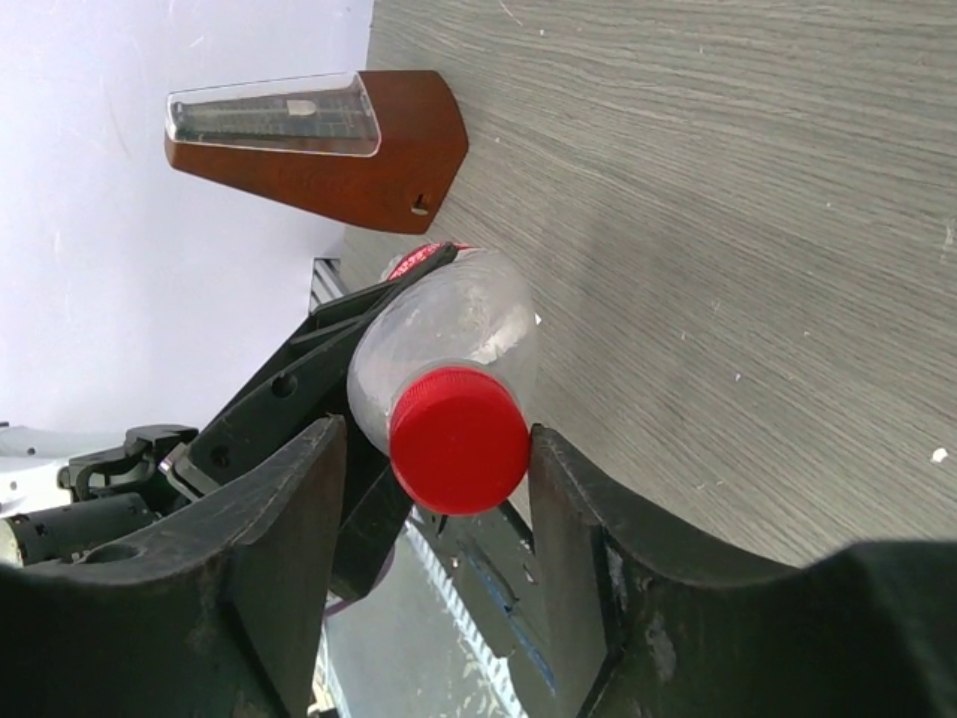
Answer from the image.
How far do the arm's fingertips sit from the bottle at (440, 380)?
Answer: 1.6 centimetres
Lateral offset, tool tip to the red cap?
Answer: 0.6 centimetres right
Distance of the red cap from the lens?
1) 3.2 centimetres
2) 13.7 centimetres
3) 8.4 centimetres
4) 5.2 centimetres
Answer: 2
